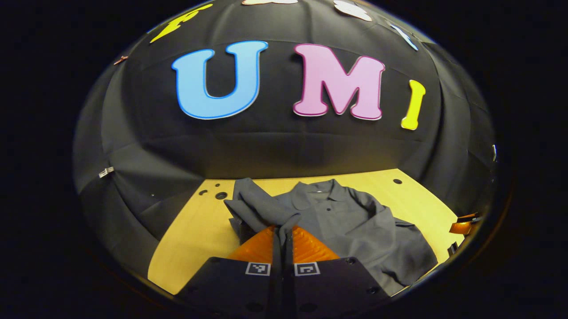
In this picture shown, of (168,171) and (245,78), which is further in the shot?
(168,171)

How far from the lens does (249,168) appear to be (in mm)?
586

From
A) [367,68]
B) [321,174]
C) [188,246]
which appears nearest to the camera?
[188,246]

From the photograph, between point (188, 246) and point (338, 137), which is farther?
point (338, 137)

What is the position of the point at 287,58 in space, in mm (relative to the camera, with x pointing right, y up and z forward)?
(11, 375, 331)

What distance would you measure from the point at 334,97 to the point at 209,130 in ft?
1.496

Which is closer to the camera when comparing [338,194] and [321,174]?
[338,194]

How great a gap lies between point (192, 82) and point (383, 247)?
0.776 meters

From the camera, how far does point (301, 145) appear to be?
52.7 centimetres

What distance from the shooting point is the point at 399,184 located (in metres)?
0.526

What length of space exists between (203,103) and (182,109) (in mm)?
93

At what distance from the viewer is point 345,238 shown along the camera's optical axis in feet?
0.977

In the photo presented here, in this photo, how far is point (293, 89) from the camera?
0.397 m

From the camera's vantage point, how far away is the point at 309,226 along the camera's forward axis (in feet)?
1.205

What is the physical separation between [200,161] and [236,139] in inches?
8.33

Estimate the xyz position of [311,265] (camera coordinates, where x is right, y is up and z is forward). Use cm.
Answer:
(1.6, -6.9, 6.2)

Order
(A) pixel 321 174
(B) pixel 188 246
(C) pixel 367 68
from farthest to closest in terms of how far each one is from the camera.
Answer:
(A) pixel 321 174 > (C) pixel 367 68 > (B) pixel 188 246

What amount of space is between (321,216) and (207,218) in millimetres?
375

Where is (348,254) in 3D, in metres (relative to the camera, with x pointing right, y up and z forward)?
(0.146, -0.238, 0.234)

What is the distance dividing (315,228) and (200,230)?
34.8 centimetres

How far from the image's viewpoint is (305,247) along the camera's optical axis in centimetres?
8.9

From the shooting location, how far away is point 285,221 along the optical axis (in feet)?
0.457

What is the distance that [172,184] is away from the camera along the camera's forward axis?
528 millimetres
